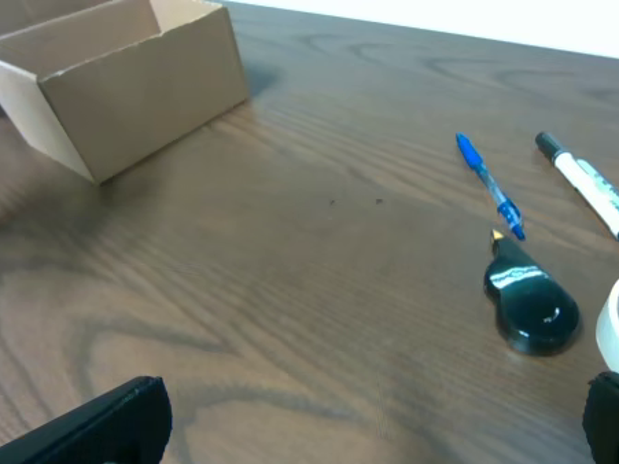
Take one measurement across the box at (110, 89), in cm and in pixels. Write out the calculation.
True size ≈ 22.4 cm
Opposite edges: (12, 121), (236, 50)
Size in pixels = sqrt((236 - 12)^2 + (121 - 50)^2) = 235 px
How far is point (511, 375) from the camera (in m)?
0.247
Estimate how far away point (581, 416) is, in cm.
22.8
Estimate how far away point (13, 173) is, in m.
0.424
